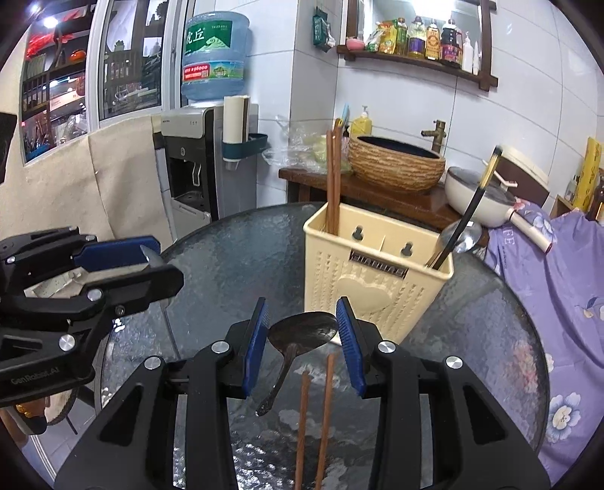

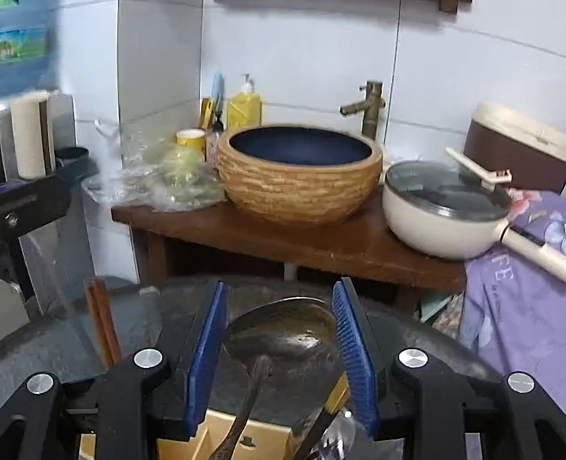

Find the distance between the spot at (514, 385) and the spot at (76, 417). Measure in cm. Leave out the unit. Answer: 9.7
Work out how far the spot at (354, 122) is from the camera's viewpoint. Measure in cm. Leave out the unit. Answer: 104.4
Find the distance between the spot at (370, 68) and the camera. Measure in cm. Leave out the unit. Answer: 95.7
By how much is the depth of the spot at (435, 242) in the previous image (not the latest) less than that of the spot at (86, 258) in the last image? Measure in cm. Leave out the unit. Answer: 77.7
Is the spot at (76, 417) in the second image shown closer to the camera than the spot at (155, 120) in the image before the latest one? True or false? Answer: true
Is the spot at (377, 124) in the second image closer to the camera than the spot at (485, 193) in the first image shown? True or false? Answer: false
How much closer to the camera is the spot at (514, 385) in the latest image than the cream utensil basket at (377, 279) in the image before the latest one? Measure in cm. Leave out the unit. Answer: 13.6
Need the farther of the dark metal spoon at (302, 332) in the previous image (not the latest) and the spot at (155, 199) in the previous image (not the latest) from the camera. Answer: spot at (155, 199) in the previous image (not the latest)
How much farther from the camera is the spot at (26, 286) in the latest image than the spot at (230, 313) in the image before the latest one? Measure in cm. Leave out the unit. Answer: 45.4
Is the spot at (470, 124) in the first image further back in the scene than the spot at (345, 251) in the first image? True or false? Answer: true
